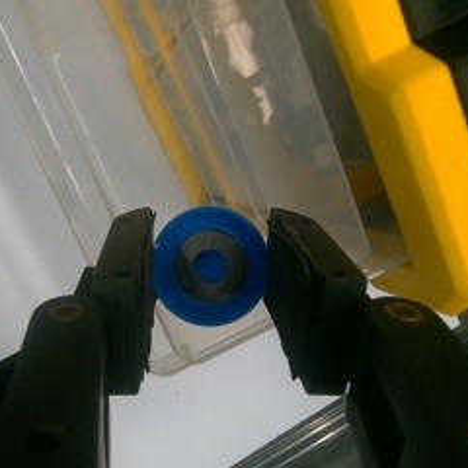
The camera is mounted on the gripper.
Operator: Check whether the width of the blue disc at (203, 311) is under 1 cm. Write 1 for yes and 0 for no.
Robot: 0
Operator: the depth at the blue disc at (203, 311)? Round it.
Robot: 9 cm
